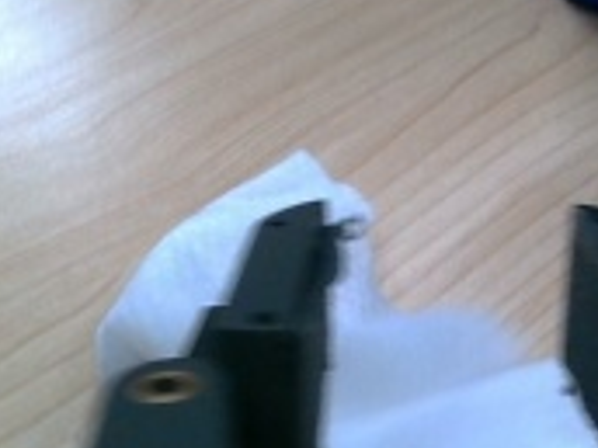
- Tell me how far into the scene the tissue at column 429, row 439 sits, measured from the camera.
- 15.2 cm
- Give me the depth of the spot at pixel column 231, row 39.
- 24.3 cm
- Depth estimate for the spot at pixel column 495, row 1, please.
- 25.5 cm
